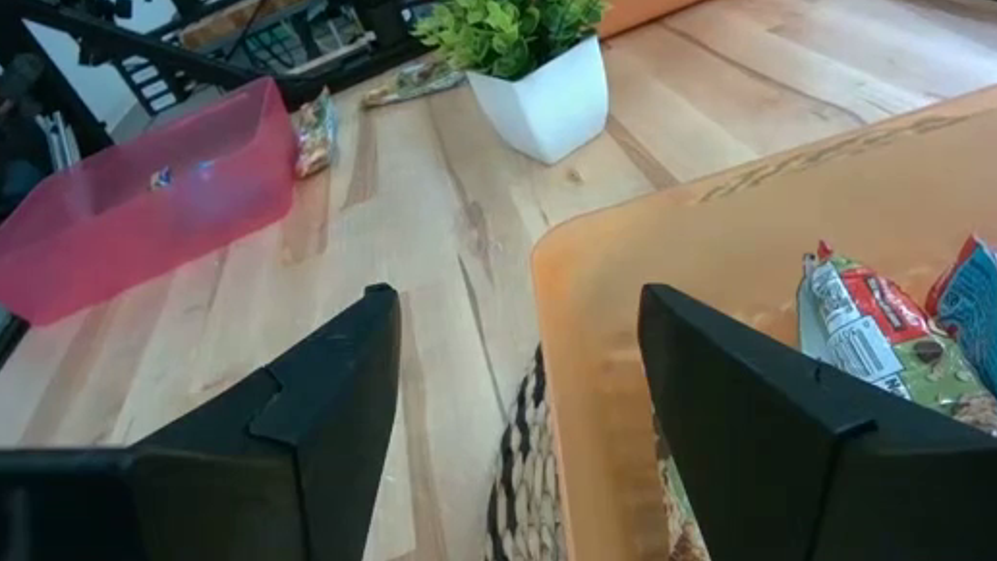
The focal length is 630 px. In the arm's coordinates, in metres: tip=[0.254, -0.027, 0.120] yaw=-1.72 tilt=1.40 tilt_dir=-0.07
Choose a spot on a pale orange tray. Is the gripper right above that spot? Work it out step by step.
Pale orange tray: at (976, 165)
Spot straight below the gripper: below the picture
Gap right in the picture ≈ 0.139 m
Gap up in the picture ≈ 0.108 m
Picture right, in the arm's axes = (cos(yaw), sin(yaw)) = (cos(-1.72), sin(-1.72)) = (-0.149, -0.989)
Picture up, in the arm's axes = (-sin(yaw), cos(yaw)) = (0.989, -0.149)
Move = gap right × picture right + gap up × picture up = 0.139 × (-0.149, -0.989) + 0.108 × (0.989, -0.149) = (0.086, -0.154) m
Goal = tip + move = (0.254, -0.027) + (0.086, -0.154) = (0.340, -0.181) m
Distance to move = √(0.086² + (-0.154)²) = 0.176 m
Lined up (within 0.02 m)? 0.176 ≥ 0.02, so no
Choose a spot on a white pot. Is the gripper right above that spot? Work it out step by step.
White pot: at (547, 109)
Spot straight below the gripper: below the picture
Gap right in the picture ≈ 0.000 m
Gap up in the picture ≈ 0.278 m
Picture right, in the arm's axes = (cos(yaw), sin(yaw)) = (cos(-1.72), sin(-1.72)) = (-0.149, -0.989)
Picture up, in the arm's axes = (-sin(yaw), cos(yaw)) = (0.989, -0.149)
Move = gap right × picture right + gap up × picture up = 0.000 × (-0.149, -0.989) + 0.278 × (0.989, -0.149) = (0.275, -0.041) m
Goal = tip + move = (0.254, -0.027) + (0.275, -0.041) = (0.529, -0.068) m
Distance to move = √(0.275² + (-0.041)²) = 0.278 m
Lined up (within 0.02 m)? 0.278 ≥ 0.02, so no
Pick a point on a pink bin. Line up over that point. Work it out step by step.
Pink bin: at (182, 188)
Spot straight below the gripper: below the picture
Gap right in the picture ≈ -0.275 m
Gap up in the picture ≈ 0.326 m
Picture right, in the arm's axes = (cos(yaw), sin(yaw)) = (cos(-1.72), sin(-1.72)) = (-0.149, -0.989)
Picture up, in the arm's axes = (-sin(yaw), cos(yaw)) = (0.989, -0.149)
Move = gap right × picture right + gap up × picture up = -0.275 × (-0.149, -0.989) + 0.326 × (0.989, -0.149) = (0.363, 0.223) m
Goal = tip + move = (0.254, -0.027) + (0.363, 0.223) = (0.617, 0.196) m
Distance to move = √(0.363² + 0.223²) = 0.426 m
Already lined up (within 0.02 m)? 0.426 ≥ 0.02, so no
